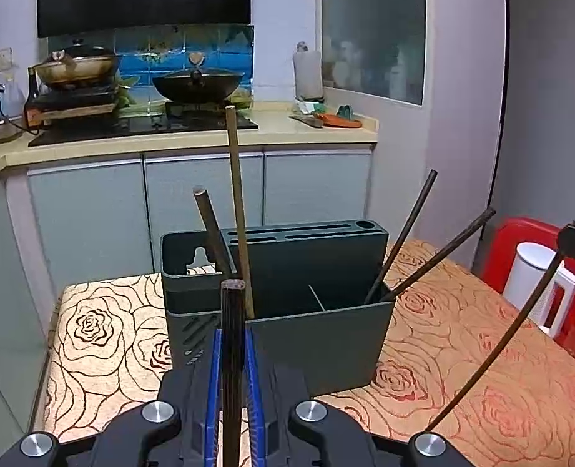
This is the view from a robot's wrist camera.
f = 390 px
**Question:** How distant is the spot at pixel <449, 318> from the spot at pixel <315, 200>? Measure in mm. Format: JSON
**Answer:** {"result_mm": 819}

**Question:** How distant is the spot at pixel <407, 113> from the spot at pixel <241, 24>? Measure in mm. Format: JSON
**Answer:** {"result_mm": 772}

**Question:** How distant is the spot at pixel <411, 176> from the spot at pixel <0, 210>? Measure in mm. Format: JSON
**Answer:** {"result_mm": 1216}

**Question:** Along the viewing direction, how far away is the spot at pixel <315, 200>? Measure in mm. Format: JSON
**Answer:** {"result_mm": 1288}

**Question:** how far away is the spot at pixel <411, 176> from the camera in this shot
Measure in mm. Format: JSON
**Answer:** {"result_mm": 1100}

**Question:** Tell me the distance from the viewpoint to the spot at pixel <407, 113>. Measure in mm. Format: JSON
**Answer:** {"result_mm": 1082}

